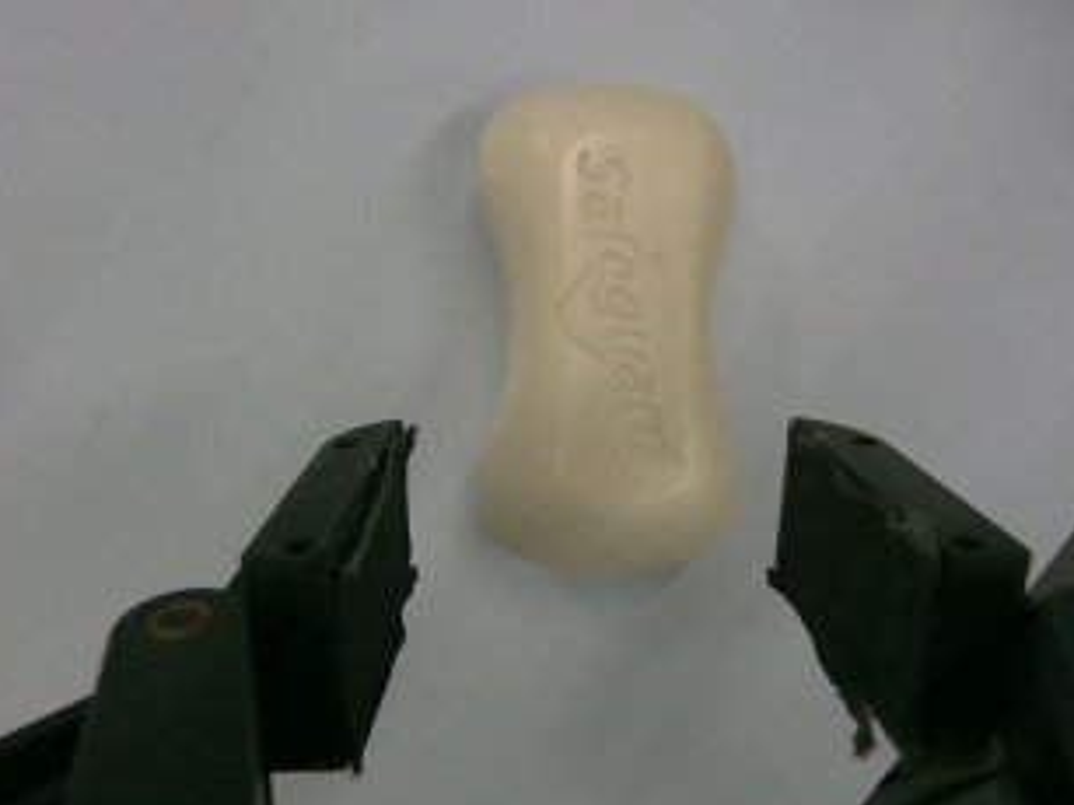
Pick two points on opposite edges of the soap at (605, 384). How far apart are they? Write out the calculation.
Actual size ≈ 9.3 cm
Opposite edges: (605, 85), (605, 572)
Size in the image = 572 − 85 = 487 px
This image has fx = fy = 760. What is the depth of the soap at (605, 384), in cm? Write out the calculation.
Depth = focal length × actual size ÷ size in the image = 760 × 9.3 ÷ 487 = 14.5 cm
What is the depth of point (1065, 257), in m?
0.189
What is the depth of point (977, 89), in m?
0.187
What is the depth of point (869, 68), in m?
0.183
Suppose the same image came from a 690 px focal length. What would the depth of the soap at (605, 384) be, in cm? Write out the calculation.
Depth = focal length × actual size ÷ size in the image = 690 × 9.3 ÷ 487 = 13.2 cm
